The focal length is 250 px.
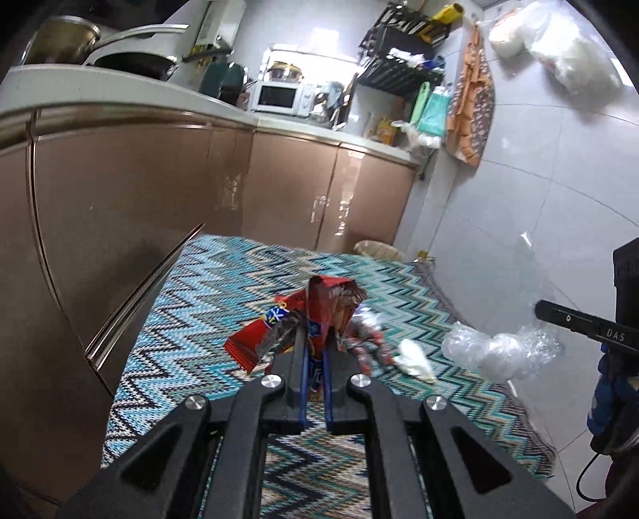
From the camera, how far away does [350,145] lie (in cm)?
115.0

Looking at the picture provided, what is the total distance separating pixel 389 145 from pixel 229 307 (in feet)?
5.11

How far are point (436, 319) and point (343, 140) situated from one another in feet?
3.39

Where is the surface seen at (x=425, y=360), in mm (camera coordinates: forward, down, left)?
(319, 136, -161)

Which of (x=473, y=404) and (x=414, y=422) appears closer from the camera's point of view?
(x=414, y=422)

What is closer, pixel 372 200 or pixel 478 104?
pixel 478 104

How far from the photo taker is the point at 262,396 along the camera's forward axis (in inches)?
2.80

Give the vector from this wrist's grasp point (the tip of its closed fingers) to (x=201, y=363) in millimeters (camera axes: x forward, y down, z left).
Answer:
(124, 79, 138)

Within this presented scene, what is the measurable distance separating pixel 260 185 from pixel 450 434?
132.9 cm

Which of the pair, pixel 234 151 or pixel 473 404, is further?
pixel 234 151

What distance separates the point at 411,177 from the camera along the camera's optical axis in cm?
123.2

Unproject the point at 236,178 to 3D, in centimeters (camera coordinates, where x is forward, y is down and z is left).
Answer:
(100.1, -40.1, 35.5)

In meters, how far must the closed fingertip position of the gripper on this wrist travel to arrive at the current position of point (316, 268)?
0.39

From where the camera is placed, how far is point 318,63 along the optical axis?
137.8 cm

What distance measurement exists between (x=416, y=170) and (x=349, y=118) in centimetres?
72.7

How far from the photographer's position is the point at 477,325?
80.4 cm

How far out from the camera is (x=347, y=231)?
4.555 feet

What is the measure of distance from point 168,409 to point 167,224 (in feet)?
1.38

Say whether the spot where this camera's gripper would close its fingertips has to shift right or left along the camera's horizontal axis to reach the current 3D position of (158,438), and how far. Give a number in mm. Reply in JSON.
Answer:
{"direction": "left", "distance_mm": 45}

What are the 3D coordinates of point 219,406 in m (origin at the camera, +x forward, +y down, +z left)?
(0.069, 0.047, 0.033)

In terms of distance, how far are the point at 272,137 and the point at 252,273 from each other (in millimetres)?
958

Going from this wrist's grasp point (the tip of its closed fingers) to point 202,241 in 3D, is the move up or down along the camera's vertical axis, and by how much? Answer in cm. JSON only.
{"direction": "up", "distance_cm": 9.3}

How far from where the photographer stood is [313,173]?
4.007 ft

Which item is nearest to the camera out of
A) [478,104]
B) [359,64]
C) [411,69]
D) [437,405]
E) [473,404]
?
[437,405]

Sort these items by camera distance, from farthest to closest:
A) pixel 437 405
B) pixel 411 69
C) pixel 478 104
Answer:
pixel 411 69 > pixel 478 104 > pixel 437 405

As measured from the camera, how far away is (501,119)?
26.68 inches

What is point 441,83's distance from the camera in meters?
0.91
